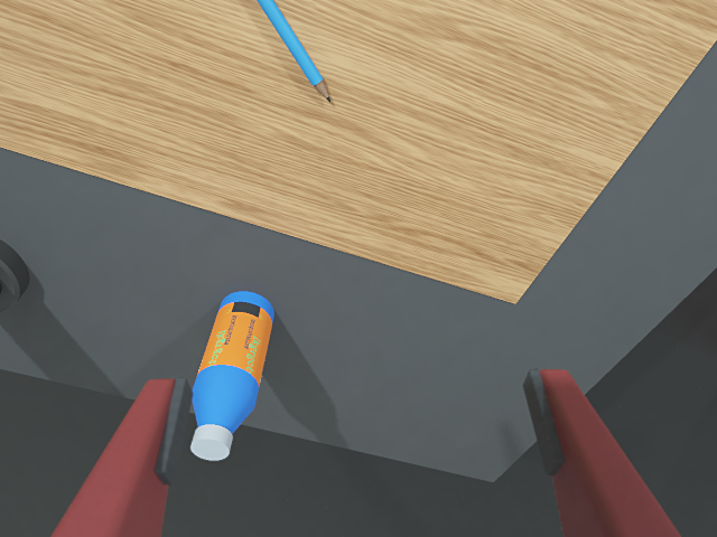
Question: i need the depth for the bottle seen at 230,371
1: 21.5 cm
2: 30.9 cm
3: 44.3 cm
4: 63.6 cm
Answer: 3

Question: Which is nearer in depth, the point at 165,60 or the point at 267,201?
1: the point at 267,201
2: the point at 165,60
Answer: 2

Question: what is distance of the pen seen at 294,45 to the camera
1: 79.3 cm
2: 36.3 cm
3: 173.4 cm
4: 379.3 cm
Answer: 2

